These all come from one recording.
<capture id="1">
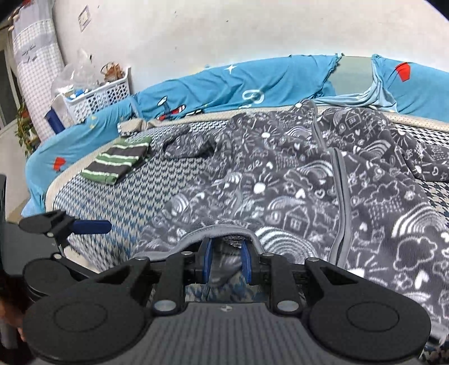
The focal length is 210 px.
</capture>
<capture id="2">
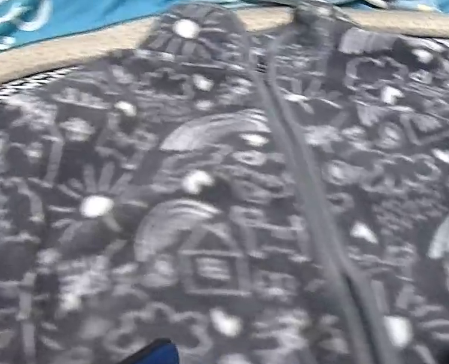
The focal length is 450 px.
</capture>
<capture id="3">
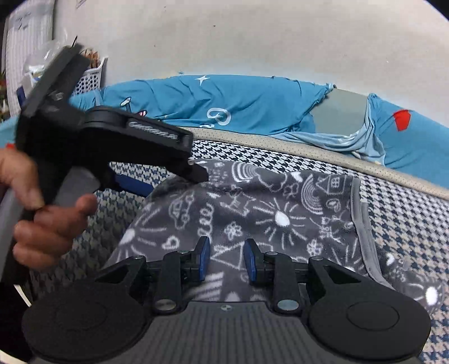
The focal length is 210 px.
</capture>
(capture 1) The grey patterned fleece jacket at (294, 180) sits 26.0 cm from the camera.
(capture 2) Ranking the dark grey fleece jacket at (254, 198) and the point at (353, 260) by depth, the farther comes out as the dark grey fleece jacket at (254, 198).
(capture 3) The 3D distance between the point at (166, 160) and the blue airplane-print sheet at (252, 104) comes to 41.1 cm.
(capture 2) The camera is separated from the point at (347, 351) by 14.7 cm.
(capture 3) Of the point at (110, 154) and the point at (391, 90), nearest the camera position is the point at (110, 154).
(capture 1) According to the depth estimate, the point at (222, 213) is 25.1 cm from the camera.
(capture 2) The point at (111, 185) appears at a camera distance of 23.4 cm.
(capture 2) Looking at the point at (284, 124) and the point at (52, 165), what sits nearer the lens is the point at (52, 165).
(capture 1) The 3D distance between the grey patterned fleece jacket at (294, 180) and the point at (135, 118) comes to 84.6 cm.
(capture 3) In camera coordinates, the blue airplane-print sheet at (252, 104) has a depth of 49.4 cm.
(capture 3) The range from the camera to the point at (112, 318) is 4.4 cm.
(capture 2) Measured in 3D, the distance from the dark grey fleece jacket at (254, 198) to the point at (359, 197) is 5.3 cm.
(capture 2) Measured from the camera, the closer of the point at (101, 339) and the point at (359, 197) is the point at (101, 339).
